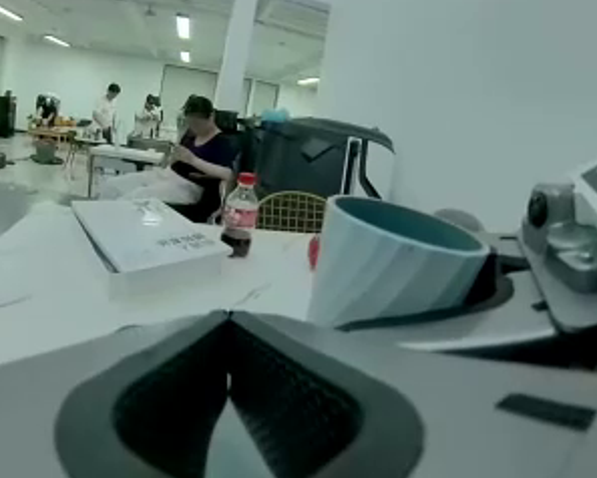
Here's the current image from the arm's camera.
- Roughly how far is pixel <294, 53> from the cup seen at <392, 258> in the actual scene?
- roughly 5.06 m
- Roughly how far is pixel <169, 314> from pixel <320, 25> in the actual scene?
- roughly 4.00 m
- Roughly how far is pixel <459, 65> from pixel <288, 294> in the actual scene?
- roughly 1.49 m
